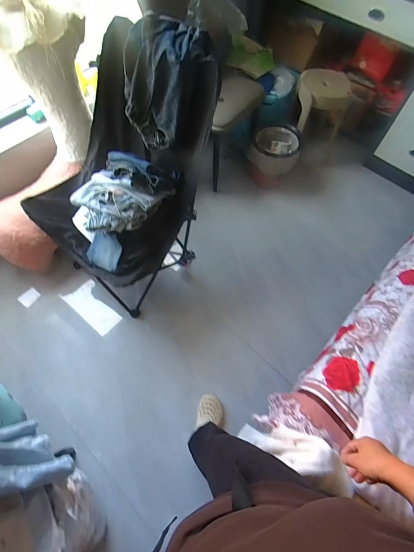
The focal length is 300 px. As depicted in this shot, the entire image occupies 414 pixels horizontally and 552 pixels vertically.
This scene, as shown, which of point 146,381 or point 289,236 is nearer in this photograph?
point 146,381

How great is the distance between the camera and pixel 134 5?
1.28 metres

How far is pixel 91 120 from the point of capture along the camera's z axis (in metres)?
1.21

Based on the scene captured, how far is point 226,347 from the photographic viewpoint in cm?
137.2

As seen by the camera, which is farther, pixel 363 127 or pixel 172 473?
pixel 363 127

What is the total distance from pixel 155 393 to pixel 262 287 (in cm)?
71.3

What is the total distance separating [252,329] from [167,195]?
0.72 meters

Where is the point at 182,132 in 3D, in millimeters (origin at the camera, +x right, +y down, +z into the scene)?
(-86, -508, 1057)

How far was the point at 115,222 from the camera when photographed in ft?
3.45

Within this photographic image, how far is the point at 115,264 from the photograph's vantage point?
1072mm

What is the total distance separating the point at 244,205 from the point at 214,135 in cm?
41.4

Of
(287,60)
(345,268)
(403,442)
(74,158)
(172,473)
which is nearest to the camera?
(403,442)

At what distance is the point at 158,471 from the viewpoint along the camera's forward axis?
1135mm

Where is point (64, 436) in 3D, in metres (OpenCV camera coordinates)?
(-0.559, 0.630, 1.174)

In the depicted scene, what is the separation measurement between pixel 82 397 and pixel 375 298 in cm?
123.1

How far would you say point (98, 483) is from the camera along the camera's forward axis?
110.6cm

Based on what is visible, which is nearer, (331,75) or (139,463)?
(139,463)

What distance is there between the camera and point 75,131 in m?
1.18

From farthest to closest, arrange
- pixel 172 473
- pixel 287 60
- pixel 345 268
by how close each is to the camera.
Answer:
pixel 287 60
pixel 345 268
pixel 172 473

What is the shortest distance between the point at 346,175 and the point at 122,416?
68.32 inches

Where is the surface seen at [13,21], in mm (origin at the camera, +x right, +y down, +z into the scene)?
(-568, -745, 875)

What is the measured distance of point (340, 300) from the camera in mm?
1452

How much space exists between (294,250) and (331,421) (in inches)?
38.21
